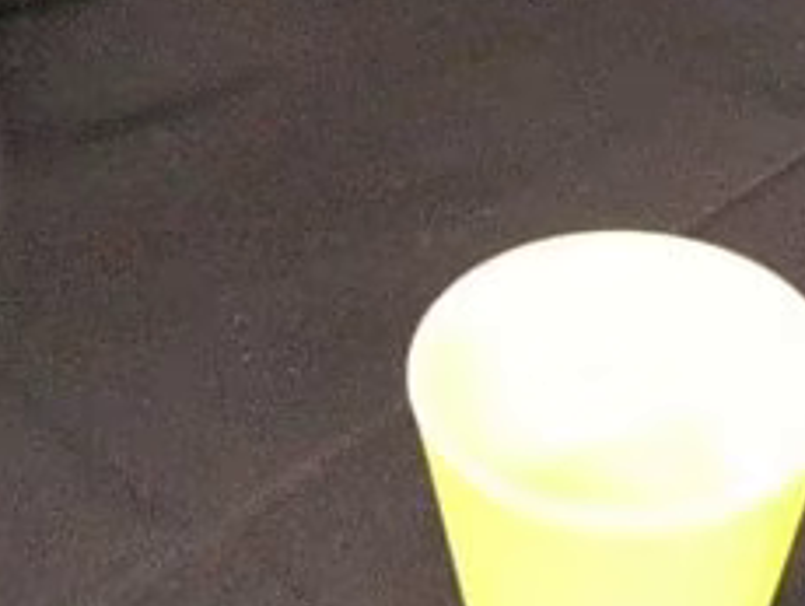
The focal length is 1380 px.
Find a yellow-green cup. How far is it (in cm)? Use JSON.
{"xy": [628, 394], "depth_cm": 22.9}
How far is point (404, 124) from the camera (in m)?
0.412
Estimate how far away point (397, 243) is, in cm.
36.6
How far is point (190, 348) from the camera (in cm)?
33.5
